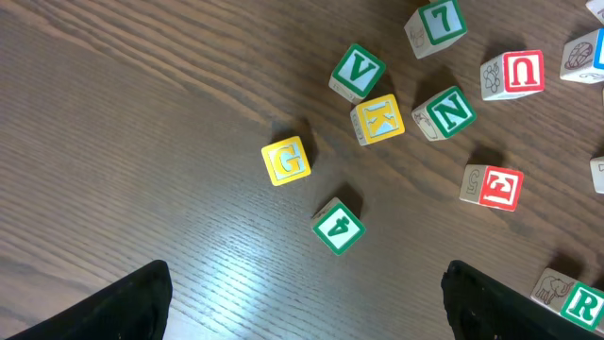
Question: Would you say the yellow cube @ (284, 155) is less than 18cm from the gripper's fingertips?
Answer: Yes.

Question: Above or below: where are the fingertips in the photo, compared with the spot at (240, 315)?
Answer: Above.

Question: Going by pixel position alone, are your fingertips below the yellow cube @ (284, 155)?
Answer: Yes.

